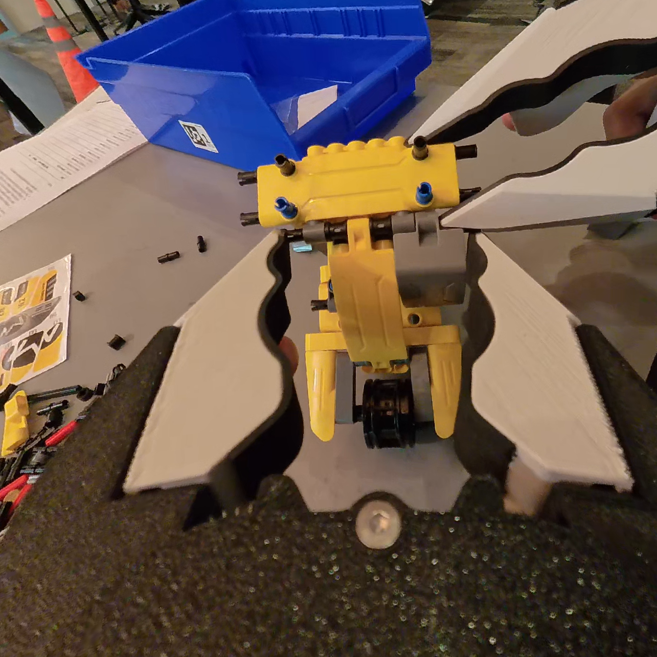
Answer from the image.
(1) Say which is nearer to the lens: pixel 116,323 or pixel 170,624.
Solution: pixel 170,624
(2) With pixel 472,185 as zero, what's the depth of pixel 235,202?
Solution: 0.08 m
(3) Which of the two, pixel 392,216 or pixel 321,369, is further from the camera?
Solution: pixel 321,369
